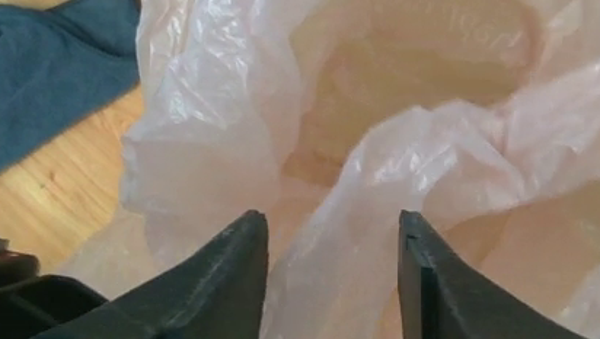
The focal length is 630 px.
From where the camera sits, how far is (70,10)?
583mm

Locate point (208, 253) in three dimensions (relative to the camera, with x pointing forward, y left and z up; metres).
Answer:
(0.115, 0.016, -0.015)

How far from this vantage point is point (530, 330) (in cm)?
7.6

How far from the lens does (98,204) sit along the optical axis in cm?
58.5

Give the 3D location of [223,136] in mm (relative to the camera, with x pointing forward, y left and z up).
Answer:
(192, 22, 10)

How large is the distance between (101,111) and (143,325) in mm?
529

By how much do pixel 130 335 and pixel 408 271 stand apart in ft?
0.20

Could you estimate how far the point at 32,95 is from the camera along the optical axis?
594 millimetres

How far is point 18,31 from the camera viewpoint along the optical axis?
59.0 centimetres

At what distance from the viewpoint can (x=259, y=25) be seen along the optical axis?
0.18 meters

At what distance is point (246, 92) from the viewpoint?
18.6 cm

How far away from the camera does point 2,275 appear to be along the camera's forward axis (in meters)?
0.16

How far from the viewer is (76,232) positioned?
0.59 m

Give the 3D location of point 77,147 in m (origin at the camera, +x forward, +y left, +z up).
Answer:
(0.592, 0.201, 0.021)
